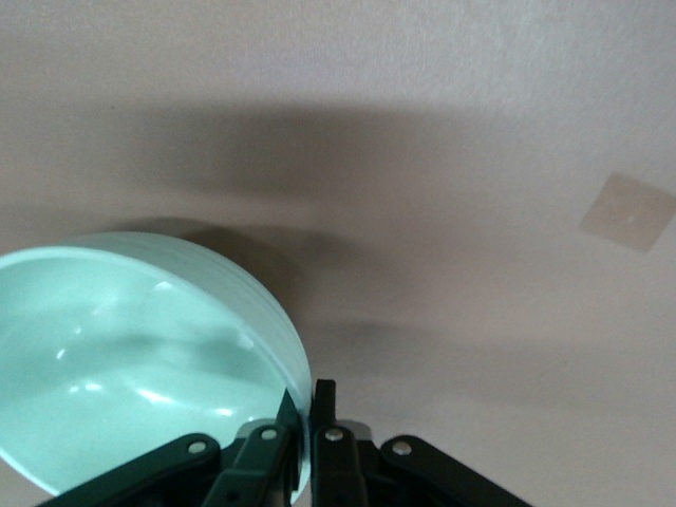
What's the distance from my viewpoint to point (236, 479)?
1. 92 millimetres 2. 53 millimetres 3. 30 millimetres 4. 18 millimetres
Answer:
1. 92 millimetres
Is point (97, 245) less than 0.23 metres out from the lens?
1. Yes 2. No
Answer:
1. Yes
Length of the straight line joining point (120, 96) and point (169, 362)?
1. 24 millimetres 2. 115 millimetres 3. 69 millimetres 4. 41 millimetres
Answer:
2. 115 millimetres
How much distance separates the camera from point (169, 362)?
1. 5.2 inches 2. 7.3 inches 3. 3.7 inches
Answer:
2. 7.3 inches
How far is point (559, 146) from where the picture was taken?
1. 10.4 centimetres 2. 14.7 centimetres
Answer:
2. 14.7 centimetres
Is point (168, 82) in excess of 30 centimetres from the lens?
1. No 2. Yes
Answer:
1. No
